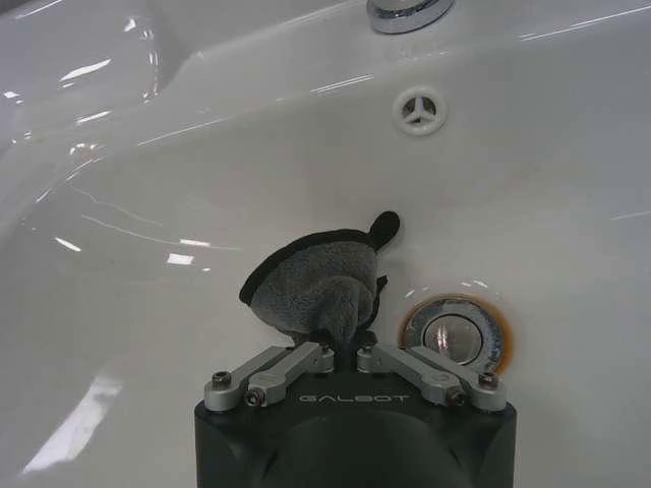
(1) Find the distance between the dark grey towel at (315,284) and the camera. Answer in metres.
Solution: 0.197
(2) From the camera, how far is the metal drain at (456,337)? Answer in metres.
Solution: 0.243
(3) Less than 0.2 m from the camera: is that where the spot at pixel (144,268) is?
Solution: nope
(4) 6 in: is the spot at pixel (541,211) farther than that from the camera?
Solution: yep
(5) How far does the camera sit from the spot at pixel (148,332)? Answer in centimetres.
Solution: 28.9
